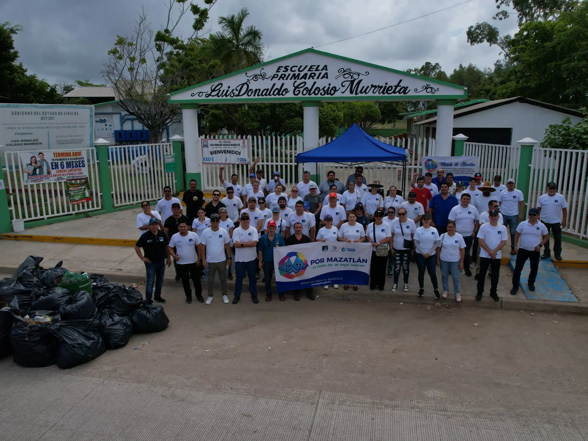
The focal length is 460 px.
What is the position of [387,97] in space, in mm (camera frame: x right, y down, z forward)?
(2585, -3409, 12681)

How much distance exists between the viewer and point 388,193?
9.49 metres

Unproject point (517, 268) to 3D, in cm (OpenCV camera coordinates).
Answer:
(394, 85, 804)

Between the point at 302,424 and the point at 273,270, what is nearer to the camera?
the point at 302,424

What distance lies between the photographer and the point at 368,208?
9744 millimetres

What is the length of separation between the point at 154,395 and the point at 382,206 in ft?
19.1

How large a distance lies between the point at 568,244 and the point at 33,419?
10633 mm

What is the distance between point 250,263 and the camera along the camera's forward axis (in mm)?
8015

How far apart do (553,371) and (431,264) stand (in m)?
2.61

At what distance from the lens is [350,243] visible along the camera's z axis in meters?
8.17

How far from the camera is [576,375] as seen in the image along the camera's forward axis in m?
5.69

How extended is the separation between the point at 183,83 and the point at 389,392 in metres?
21.5

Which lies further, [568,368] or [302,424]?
[568,368]

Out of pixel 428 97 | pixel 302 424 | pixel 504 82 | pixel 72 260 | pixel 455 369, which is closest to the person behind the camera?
pixel 302 424

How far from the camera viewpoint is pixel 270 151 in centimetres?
1435

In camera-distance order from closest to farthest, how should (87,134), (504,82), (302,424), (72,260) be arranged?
(302,424), (72,260), (87,134), (504,82)

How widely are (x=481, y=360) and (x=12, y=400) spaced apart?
5706mm

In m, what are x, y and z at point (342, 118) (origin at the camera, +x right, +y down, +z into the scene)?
(3.91, -8.21, 37.15)

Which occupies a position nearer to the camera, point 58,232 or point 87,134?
point 58,232

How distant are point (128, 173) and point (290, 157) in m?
5.05

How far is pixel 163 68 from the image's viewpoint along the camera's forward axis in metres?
22.9

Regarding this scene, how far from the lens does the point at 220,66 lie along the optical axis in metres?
28.1

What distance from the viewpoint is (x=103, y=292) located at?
6950 millimetres
